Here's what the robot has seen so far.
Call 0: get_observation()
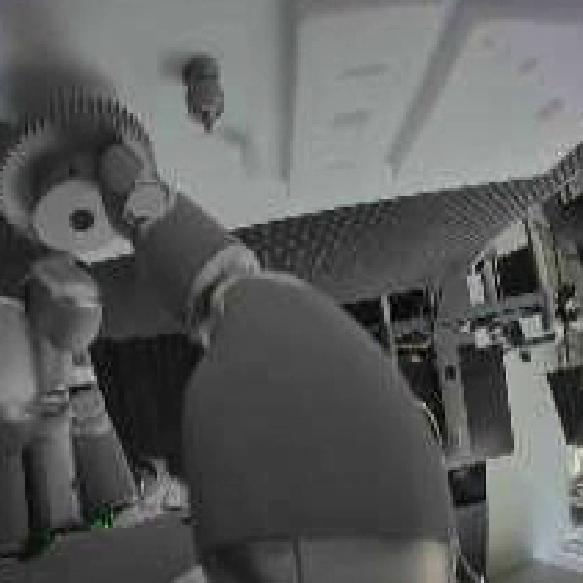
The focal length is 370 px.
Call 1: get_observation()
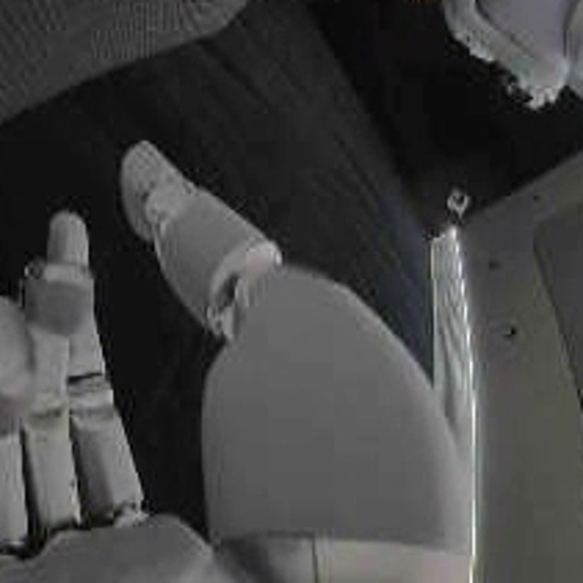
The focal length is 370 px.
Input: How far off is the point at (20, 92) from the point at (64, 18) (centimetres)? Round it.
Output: ~8 cm.
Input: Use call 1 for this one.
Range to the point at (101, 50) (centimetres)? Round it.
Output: ~35 cm.
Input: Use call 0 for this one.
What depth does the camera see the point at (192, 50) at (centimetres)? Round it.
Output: ~12 cm.
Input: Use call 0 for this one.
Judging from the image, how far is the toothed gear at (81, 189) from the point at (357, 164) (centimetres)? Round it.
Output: ~15 cm.
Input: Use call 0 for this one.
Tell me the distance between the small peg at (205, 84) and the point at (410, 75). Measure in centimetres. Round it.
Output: ~9 cm.
